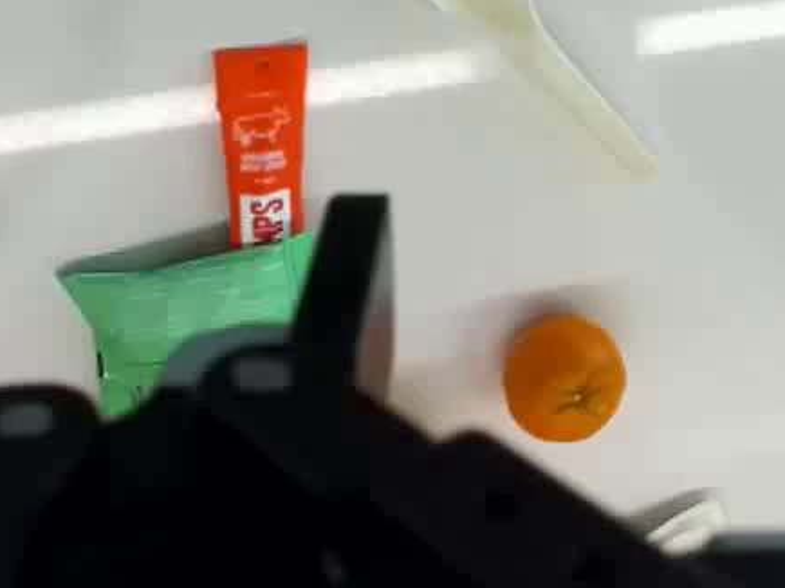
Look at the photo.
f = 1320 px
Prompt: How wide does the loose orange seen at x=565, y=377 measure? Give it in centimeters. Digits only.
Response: 5

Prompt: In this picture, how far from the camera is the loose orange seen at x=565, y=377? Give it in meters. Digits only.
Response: 0.56

